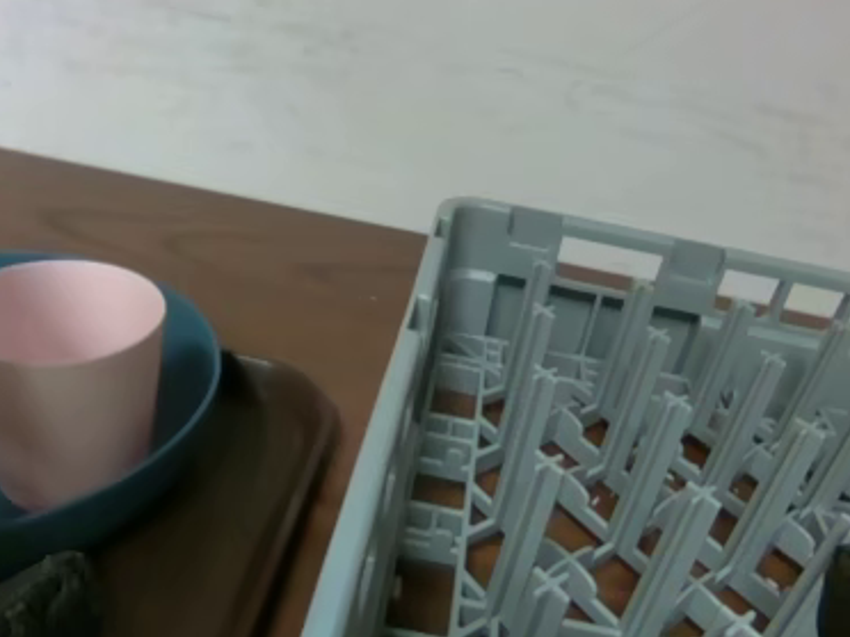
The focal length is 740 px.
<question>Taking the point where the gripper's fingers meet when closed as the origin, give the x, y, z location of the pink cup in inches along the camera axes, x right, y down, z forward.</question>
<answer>(-6.3, -1.7, 8.2)</answer>
